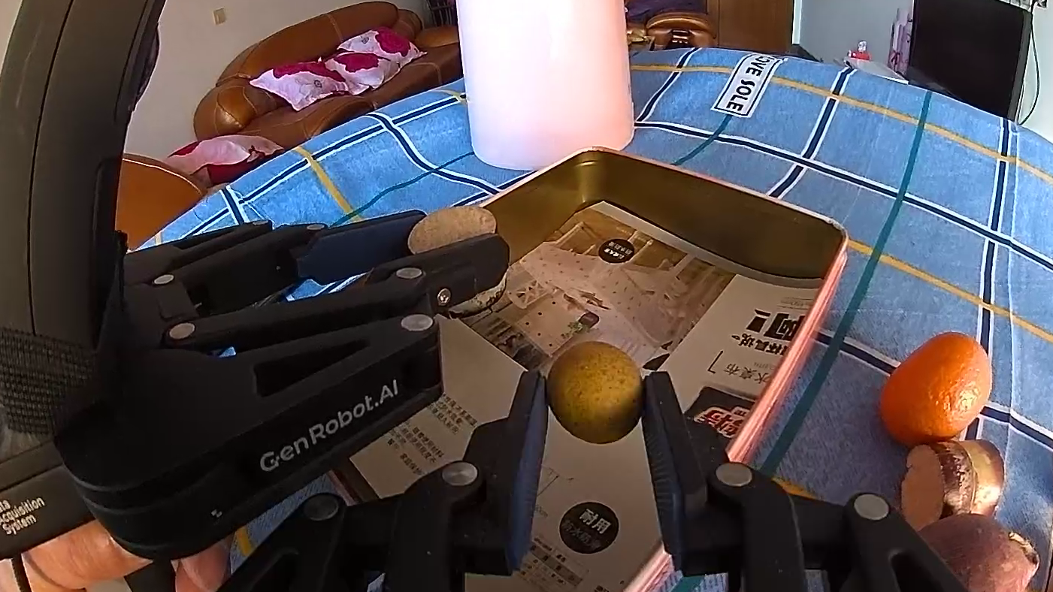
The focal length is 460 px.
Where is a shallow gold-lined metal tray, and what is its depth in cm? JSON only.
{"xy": [830, 230], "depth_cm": 18.1}
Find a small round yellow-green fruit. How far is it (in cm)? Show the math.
Position in the image: (596, 399)
Endpoints: (593, 340), (593, 443)
Apparent size = 443 - 340 = 103 px
True size ≈ 2.6 cm
Depth = focal length × true size / apparent size = 460 × 2.6 / 103 = 11.6 cm
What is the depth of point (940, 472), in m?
0.103
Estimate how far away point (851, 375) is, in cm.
17.2
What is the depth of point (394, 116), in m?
0.381
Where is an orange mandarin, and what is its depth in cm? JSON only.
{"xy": [936, 386], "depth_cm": 12.0}
